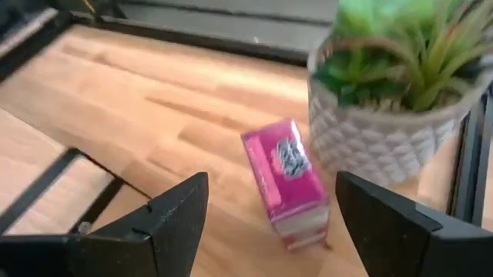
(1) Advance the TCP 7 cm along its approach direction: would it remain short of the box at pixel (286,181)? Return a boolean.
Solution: false
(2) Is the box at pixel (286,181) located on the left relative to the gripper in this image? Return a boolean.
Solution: false
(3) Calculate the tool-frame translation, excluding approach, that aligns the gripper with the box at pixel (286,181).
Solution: right by 1.4 cm and down by 2.7 cm
